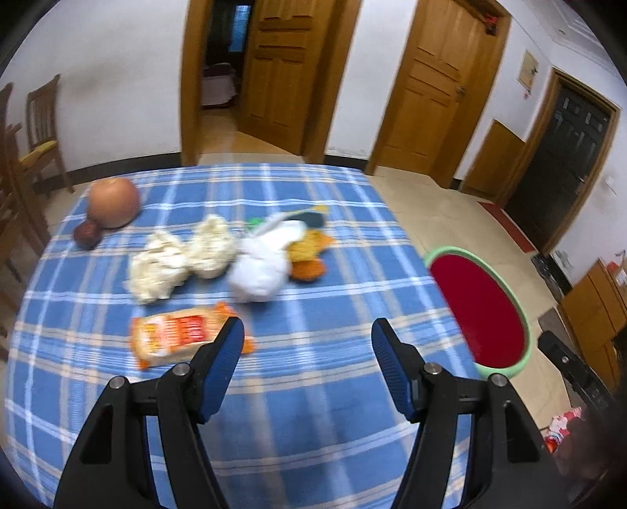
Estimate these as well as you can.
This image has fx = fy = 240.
* **closest between the spot at (x=398, y=118) and the spot at (x=206, y=93):** The spot at (x=398, y=118)
* **deeper object, the spot at (x=270, y=118) vs the spot at (x=406, y=237):** The spot at (x=270, y=118)
* **viewer distance to the spot at (x=200, y=195):** 316 millimeters
* **farther from lens, the spot at (x=332, y=57) or the spot at (x=144, y=365):** The spot at (x=332, y=57)
* **the spot at (x=270, y=118) to the spot at (x=206, y=93) dist:** 1555 millimeters
* **the spot at (x=406, y=237) / the spot at (x=398, y=118) distance:** 1811 millimeters
* **d(the spot at (x=200, y=195), the spot at (x=144, y=365)):** 249 millimeters
